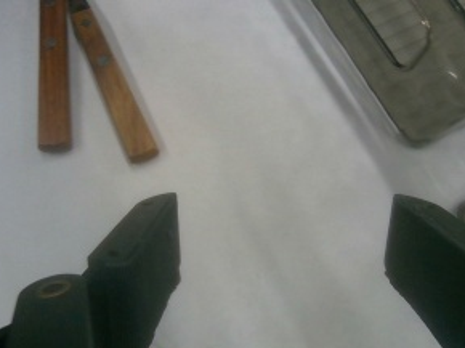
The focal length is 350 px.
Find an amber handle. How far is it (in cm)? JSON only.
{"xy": [55, 140], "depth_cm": 18.1}
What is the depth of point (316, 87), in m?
0.208
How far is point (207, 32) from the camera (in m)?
0.214
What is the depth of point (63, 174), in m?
0.186
